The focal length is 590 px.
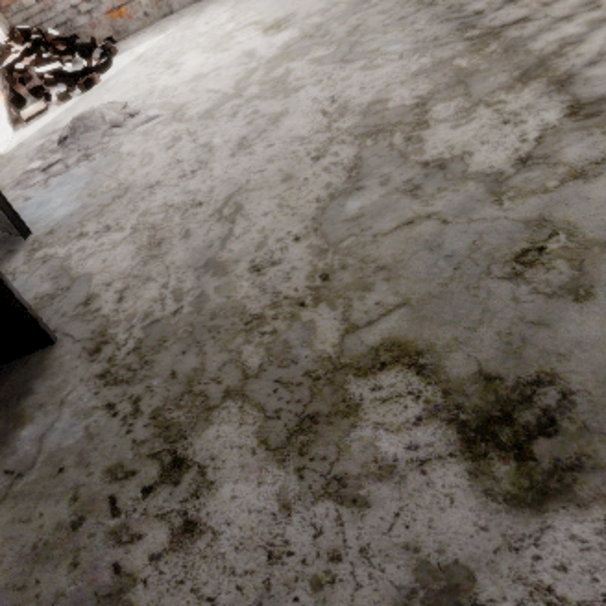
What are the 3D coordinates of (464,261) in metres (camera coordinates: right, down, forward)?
(0.60, -0.14, 2.28)

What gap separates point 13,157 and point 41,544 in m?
4.73

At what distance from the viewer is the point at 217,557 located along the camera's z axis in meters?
1.61

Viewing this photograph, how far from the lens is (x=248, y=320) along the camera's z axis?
246cm

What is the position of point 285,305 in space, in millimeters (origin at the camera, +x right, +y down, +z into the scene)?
(-74, 27, 2453)

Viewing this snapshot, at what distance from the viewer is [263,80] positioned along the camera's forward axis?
4.73 m

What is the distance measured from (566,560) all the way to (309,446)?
80cm

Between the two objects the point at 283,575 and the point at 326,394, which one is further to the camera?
the point at 326,394

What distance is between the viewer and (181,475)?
1911 mm

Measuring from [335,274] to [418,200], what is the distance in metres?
0.53

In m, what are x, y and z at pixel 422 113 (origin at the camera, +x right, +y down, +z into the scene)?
(0.62, -0.96, 3.35)

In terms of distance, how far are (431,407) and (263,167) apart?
2162 millimetres

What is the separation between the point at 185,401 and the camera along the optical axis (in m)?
2.20

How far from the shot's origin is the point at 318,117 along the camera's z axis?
3.82 metres

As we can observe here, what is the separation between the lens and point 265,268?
272 centimetres

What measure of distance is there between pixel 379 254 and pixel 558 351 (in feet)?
2.98

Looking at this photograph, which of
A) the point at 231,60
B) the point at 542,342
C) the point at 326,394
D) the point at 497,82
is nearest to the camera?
the point at 542,342

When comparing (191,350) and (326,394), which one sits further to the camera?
(191,350)

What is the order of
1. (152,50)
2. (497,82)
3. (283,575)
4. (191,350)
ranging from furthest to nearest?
(152,50) → (497,82) → (191,350) → (283,575)

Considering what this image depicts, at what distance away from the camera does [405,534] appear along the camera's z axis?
4.86ft

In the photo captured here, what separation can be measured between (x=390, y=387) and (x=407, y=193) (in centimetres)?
117

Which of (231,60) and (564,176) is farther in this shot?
(231,60)

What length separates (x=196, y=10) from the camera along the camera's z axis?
7.55 metres
